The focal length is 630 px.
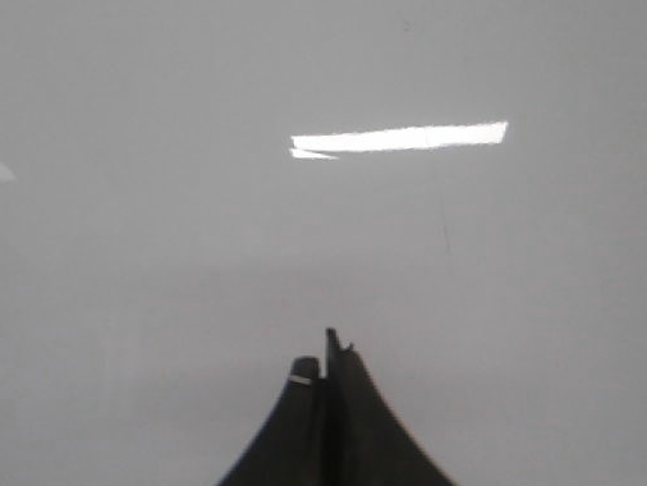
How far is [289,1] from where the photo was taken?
342 millimetres

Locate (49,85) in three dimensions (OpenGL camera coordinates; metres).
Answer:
(-0.153, 0.088, -0.351)

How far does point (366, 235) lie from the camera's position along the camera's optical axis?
35.5 cm

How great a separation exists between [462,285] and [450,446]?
3.83 inches

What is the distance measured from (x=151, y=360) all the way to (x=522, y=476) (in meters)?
0.229

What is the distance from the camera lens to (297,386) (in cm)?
9.9

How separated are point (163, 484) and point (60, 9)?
0.279m

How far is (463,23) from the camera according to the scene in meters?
0.339

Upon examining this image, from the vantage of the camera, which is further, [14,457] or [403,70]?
[14,457]

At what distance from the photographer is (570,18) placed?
337 millimetres

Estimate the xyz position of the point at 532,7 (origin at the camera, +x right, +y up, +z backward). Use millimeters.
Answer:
(112, 126, -337)

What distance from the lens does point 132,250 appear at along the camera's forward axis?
0.359 m

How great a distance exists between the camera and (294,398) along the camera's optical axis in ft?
0.313

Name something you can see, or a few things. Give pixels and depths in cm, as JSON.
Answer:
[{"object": "bare board", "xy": [168, 321], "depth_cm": 36.4}]

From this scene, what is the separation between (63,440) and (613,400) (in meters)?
0.321

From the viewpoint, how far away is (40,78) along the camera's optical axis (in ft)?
1.151

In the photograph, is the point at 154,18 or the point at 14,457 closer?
the point at 154,18
